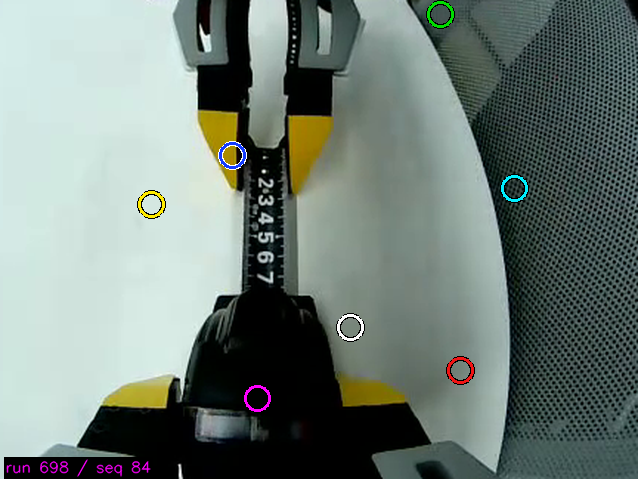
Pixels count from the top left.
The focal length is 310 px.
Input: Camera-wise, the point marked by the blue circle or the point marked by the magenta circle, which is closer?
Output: point marked by the magenta circle
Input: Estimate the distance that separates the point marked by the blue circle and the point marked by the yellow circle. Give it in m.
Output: 0.06
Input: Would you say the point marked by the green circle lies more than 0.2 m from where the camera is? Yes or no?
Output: yes
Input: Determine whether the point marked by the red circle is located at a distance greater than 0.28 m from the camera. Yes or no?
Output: no
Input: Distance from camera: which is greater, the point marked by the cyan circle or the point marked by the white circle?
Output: point marked by the cyan circle
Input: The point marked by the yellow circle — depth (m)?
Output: 0.17
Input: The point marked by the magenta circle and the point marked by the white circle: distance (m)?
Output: 0.10
